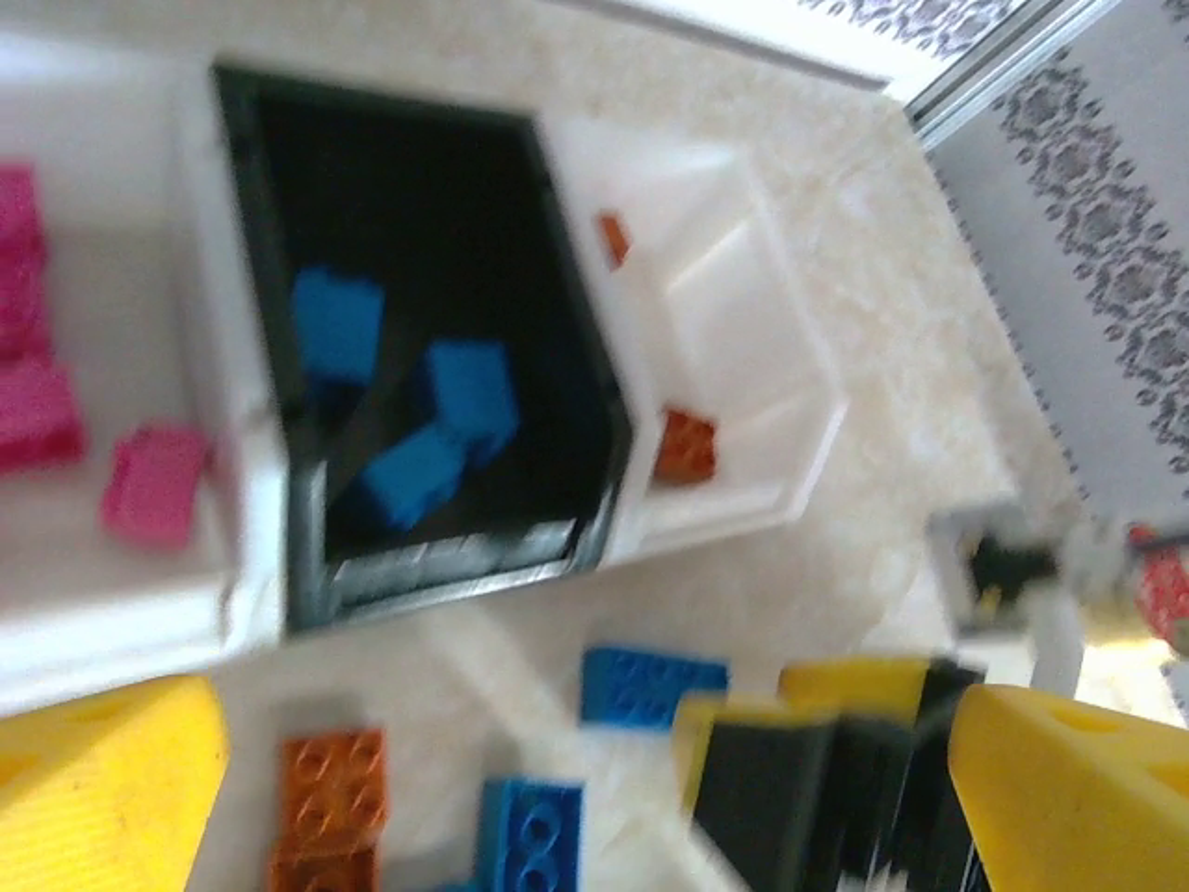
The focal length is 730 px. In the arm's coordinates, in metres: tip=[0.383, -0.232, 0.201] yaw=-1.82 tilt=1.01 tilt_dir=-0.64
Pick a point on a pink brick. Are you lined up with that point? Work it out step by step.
Pink brick: at (145, 510)
Where the gripper would land if lowered straight down: (304, 765)
Error right in the image ≈ -0.059 m
Error up in the image ≈ 0.067 m
Image right, in the arm's axes = (cos(yaw), sin(yaw)) = (cos(-1.82), sin(-1.82)) = (-0.247, -0.969)
Image up, in the arm's axes = (-sin(yaw), cos(yaw)) = (0.969, -0.247)
Move = error right * image right + error up * image up = -0.059 * (-0.247, -0.969) + 0.067 * (0.969, -0.247) = (0.079, 0.041) m
Goal = tip + move = (0.383, -0.232) + (0.079, 0.041) = (0.462, -0.191) m
Distance to move = sqrt(0.079^2 + 0.041^2) = 0.089 m
Lined up (within 0.02 m)? 0.089 >= 0.02, so no
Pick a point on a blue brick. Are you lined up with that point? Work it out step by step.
Blue brick: at (634, 688)
Where the gripper would land if lowered straight down: (304, 765)
Error right in the image ≈ 0.123 m
Error up in the image ≈ 0.032 m
Image right, in the arm's axes = (cos(yaw), sin(yaw)) = (cos(-1.82), sin(-1.82)) = (-0.247, -0.969)
Image up, in the arm's axes = (-sin(yaw), cos(yaw)) = (0.969, -0.247)
Move = error right * image right + error up * image up = 0.123 * (-0.247, -0.969) + 0.032 * (0.969, -0.247) = (0.001, -0.127) m
Goal = tip + move = (0.383, -0.232) + (0.001, -0.127) = (0.384, -0.359) m
Distance to move = sqrt(0.001^2 + (-0.127)^2) = 0.127 m
Lined up (within 0.02 m)? 0.127 >= 0.02, so no
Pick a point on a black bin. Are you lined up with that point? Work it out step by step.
Black bin: at (428, 199)
Where the gripper would land if lowered straight down: (304, 765)
Error right in the image ≈ 0.011 m
Error up in the image ≈ 0.221 m
Image right, in the arm's axes = (cos(yaw), sin(yaw)) = (cos(-1.82), sin(-1.82)) = (-0.247, -0.969)
Image up, in the arm's axes = (-sin(yaw), cos(yaw)) = (0.969, -0.247)
Move = error right * image right + error up * image up = 0.011 * (-0.247, -0.969) + 0.221 * (0.969, -0.247) = (0.211, -0.065) m
Goal = tip + move = (0.383, -0.232) + (0.211, -0.065) = (0.594, -0.297) m
Distance to move = sqrt(0.211^2 + (-0.065)^2) = 0.221 m
Lined up (within 0.02 m)? 0.221 >= 0.02, so no
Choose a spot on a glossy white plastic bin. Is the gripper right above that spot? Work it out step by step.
Glossy white plastic bin: at (703, 316)
Where the gripper would land if lowered straight down: (304, 765)
Error right in the image ≈ 0.164 m
Error up in the image ≈ 0.222 m
Image right, in the arm's axes = (cos(yaw), sin(yaw)) = (cos(-1.82), sin(-1.82)) = (-0.247, -0.969)
Image up, in the arm's axes = (-sin(yaw), cos(yaw)) = (0.969, -0.247)
Move = error right * image right + error up * image up = 0.164 * (-0.247, -0.969) + 0.222 * (0.969, -0.247) = (0.175, -0.214) m
Goal = tip + move = (0.383, -0.232) + (0.175, -0.214) = (0.558, -0.446) m
Distance to move = sqrt(0.175^2 + (-0.214)^2) = 0.276 m
Lined up (within 0.02 m)? 0.276 >= 0.02, so no
